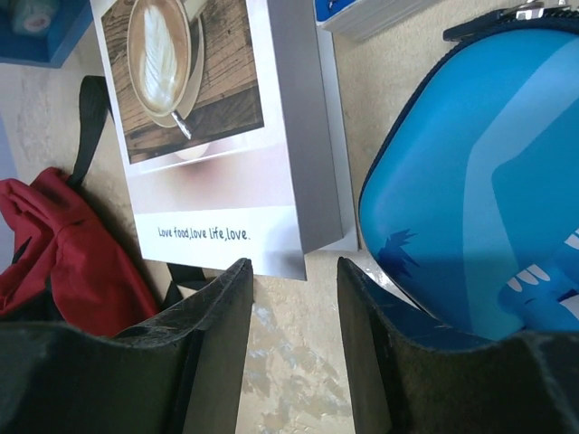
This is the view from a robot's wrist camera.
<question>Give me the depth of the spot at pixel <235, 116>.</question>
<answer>15.9 centimeters.</answer>
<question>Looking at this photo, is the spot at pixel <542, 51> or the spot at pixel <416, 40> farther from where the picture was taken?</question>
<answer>The spot at pixel <416, 40>.</answer>
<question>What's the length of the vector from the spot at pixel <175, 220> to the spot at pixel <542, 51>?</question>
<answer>18.1 centimeters.</answer>
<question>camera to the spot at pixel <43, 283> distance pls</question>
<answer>32.9 centimeters.</answer>
